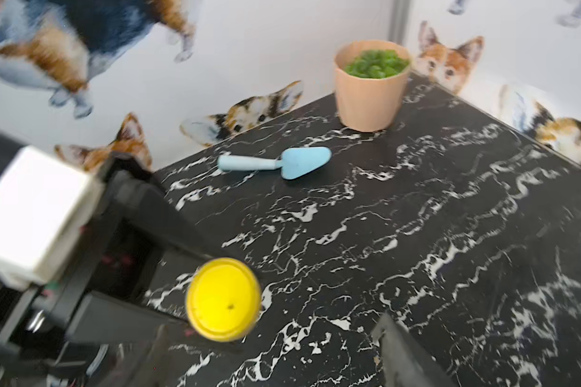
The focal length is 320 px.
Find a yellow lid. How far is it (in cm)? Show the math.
Pixel: (223, 299)
Edge pixels: (185, 300), (261, 300)
Size in pixels = 261 - 185 = 76 px
True size ~ 3.3 cm
Depth = focal length * true size / size in pixels = 320 * 3.3 / 76 = 13.9 cm
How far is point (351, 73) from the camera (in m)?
0.560
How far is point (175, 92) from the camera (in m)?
0.588
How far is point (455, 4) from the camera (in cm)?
61.7
